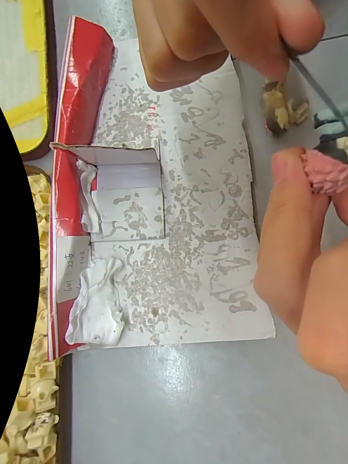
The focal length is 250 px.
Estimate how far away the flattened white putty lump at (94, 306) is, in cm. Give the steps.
Opposite edges: (98, 258), (94, 344)
Physical size ≈ 5.6 cm
Apparent size = √((98 - 94)² + (344 - 258)²) = 86 px
Distance from the camera = focal length · physical size / apparent size = 250 · 5.6 / 86 = 16.3 cm
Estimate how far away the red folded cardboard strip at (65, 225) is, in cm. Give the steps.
Opposite edges: (91, 21), (52, 360)
Physical size ≈ 23.4 cm
Apparent size = √((91 - 52)² + (360 - 21)²) = 341 px
Distance from the camera = focal length · physical size / apparent size = 250 · 23.4 / 341 = 17.2 cm
